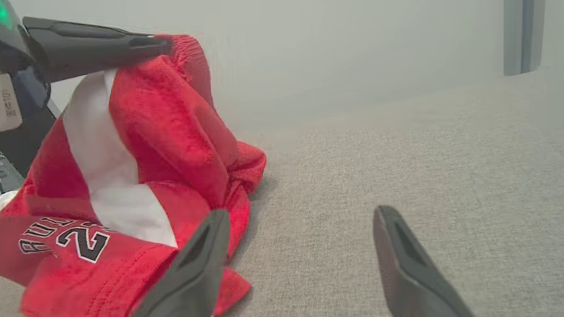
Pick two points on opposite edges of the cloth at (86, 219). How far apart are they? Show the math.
True span ≈ 15.9 cm
Endpoints: (9, 278), (220, 120)
Span in the image = √((220 - 9)² + (278 - 120)²) = 264 px
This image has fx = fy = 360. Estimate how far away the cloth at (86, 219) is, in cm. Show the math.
Distance from the camera = focal length × true span / span in the image = 360 × 15.9 / 264 = 21.7 cm
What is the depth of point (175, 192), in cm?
22.9
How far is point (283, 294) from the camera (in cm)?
20.7
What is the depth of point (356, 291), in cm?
19.5
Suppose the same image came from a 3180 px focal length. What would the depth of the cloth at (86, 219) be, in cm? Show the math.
Distance from the camera = focal length × true span / span in the image = 3180 × 15.9 / 264 = 191.5 cm
